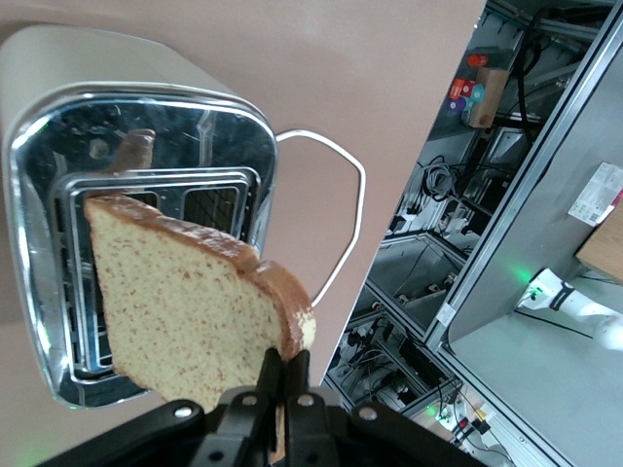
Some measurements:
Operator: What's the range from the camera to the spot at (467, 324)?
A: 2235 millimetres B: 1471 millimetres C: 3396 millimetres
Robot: B
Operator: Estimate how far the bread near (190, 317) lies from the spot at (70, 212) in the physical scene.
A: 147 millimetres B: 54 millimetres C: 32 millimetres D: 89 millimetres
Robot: D
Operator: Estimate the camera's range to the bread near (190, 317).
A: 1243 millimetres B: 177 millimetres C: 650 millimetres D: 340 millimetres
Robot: B
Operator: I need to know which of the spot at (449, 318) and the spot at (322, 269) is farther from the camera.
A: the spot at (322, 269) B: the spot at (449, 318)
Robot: B
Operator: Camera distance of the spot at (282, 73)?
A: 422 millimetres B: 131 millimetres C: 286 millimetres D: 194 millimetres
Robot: A
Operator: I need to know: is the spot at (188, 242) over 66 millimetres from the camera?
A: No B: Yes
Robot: B
